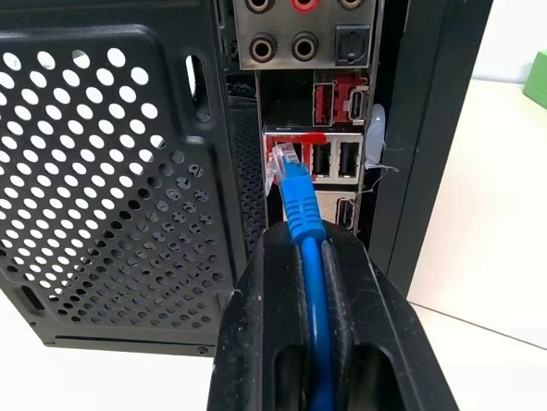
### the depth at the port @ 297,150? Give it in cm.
That's 12.3 cm.

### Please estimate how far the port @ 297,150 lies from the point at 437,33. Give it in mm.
My estimate is 52 mm.

